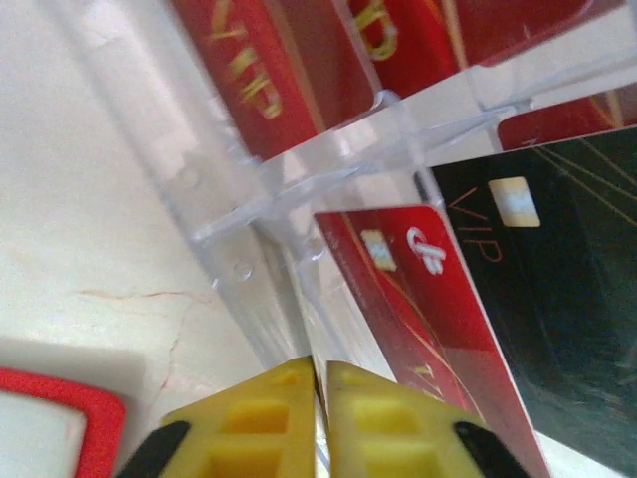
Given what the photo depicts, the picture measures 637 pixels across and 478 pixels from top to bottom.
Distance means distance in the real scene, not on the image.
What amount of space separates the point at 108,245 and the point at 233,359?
6.0 cm

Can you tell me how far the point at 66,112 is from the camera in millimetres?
122

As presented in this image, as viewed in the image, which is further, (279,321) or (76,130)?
(279,321)

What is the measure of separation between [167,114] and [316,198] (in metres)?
0.057

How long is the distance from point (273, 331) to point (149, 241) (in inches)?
2.17

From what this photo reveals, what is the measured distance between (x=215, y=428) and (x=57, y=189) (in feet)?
0.337

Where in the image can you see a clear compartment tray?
(299, 199)

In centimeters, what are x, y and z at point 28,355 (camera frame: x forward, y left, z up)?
(13.2, 9.8, -3.9)

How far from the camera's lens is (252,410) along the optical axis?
0.240ft

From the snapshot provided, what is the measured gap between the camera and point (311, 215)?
0.143 metres

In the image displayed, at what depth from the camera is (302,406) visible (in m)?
0.069

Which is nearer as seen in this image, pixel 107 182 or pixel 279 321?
pixel 107 182

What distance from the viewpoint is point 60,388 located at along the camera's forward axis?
0.441 feet

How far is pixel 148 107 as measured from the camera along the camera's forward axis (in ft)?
0.415

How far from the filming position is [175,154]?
13.1 centimetres

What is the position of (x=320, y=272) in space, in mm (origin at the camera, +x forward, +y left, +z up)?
(148, -2, -13)

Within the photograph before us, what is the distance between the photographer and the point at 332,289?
0.150 meters
